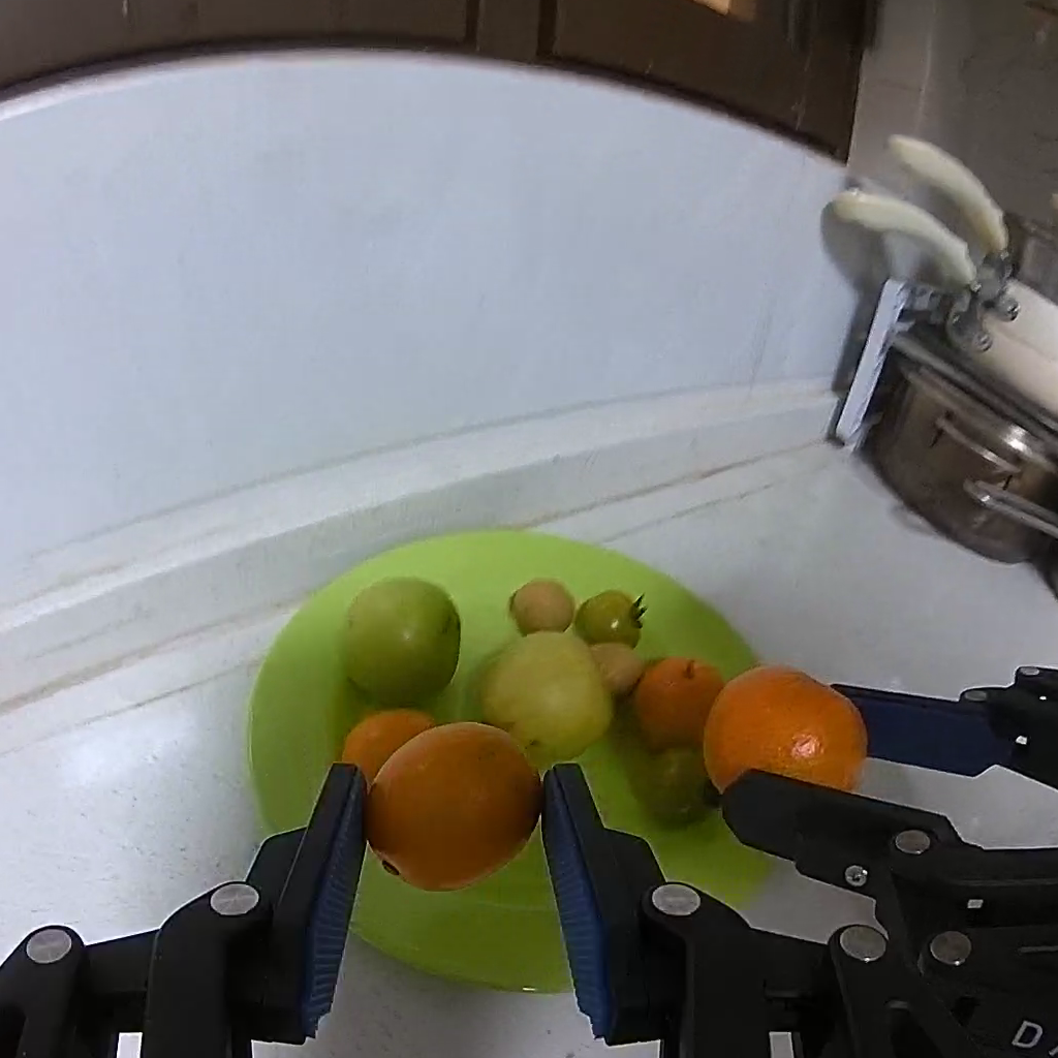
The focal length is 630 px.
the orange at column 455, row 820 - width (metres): 0.033
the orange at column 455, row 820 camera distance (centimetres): 10.7
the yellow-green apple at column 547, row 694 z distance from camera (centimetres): 22.0
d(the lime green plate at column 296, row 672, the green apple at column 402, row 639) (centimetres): 5.1
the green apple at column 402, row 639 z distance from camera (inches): 9.3
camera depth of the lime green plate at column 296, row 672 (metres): 0.256
